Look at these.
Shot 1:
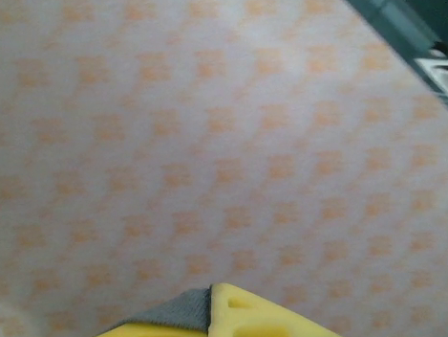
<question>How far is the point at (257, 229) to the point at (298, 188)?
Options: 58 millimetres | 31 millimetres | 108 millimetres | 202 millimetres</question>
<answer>108 millimetres</answer>
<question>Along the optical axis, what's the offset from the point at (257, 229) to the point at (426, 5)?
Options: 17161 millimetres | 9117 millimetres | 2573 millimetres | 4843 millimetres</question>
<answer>2573 millimetres</answer>
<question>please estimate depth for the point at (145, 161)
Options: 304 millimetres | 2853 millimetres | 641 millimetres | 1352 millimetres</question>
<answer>641 millimetres</answer>
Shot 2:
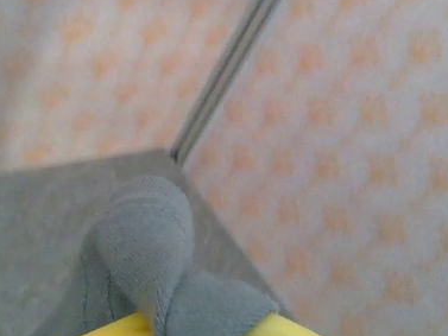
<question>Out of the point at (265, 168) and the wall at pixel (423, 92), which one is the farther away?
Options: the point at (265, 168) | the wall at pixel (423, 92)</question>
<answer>the point at (265, 168)</answer>
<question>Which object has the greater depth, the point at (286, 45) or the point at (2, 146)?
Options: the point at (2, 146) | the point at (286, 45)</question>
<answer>the point at (286, 45)</answer>
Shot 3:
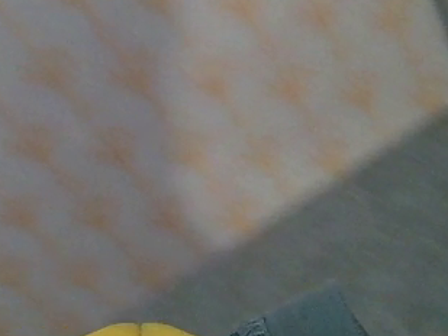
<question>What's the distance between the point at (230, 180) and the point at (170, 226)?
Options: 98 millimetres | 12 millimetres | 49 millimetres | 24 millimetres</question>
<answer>98 millimetres</answer>
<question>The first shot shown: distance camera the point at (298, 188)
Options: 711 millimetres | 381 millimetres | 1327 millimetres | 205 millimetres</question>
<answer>711 millimetres</answer>
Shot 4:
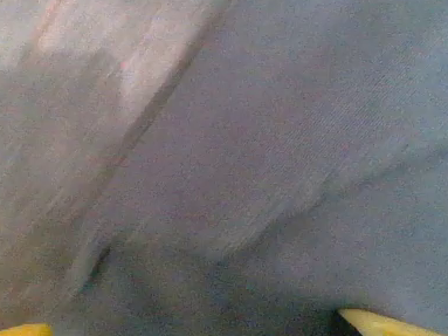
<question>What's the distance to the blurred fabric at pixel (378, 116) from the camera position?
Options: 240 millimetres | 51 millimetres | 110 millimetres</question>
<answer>110 millimetres</answer>
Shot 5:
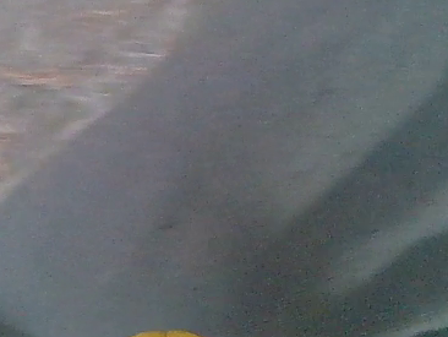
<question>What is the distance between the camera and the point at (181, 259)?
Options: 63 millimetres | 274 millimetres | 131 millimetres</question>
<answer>131 millimetres</answer>
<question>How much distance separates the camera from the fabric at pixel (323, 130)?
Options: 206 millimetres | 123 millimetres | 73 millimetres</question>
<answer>123 millimetres</answer>
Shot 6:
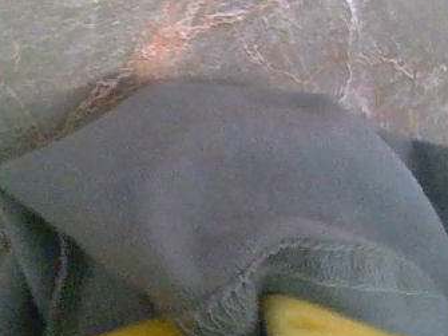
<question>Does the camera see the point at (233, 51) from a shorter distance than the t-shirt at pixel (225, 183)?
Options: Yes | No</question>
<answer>No</answer>
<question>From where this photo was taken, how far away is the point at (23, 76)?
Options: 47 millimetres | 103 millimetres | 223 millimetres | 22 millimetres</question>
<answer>103 millimetres</answer>
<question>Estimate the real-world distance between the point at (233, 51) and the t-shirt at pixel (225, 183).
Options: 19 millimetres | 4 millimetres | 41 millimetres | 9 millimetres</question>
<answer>41 millimetres</answer>
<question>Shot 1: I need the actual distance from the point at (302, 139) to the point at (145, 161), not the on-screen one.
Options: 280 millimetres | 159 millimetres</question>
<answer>280 millimetres</answer>
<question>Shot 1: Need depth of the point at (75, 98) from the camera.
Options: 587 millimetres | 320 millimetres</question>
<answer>587 millimetres</answer>
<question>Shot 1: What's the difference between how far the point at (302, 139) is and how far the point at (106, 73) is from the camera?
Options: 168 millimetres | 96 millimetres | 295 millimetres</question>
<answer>96 millimetres</answer>
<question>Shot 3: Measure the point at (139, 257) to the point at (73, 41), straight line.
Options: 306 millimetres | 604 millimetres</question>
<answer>306 millimetres</answer>
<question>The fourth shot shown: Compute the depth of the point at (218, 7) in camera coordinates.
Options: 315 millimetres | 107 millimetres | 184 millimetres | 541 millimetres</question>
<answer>107 millimetres</answer>
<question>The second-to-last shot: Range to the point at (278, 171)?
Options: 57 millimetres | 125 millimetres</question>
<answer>125 millimetres</answer>
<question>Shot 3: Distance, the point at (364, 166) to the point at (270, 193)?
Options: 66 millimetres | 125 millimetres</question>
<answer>125 millimetres</answer>
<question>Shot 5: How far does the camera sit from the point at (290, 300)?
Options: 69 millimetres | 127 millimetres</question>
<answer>127 millimetres</answer>
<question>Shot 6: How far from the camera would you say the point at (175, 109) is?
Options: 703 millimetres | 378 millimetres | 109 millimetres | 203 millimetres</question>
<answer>109 millimetres</answer>
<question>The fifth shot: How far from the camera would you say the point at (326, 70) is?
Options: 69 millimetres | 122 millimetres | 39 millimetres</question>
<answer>122 millimetres</answer>
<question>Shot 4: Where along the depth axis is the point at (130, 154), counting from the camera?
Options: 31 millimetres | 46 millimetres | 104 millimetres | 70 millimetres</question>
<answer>104 millimetres</answer>
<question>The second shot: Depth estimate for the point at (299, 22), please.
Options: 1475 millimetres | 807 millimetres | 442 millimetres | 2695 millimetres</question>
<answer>807 millimetres</answer>
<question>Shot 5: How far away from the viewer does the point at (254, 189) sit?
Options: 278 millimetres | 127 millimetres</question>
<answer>127 millimetres</answer>
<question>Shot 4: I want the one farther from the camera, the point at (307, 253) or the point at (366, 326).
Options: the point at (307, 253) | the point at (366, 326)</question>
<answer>the point at (307, 253)</answer>
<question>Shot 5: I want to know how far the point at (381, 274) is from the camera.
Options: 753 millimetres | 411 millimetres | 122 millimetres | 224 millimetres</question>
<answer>122 millimetres</answer>
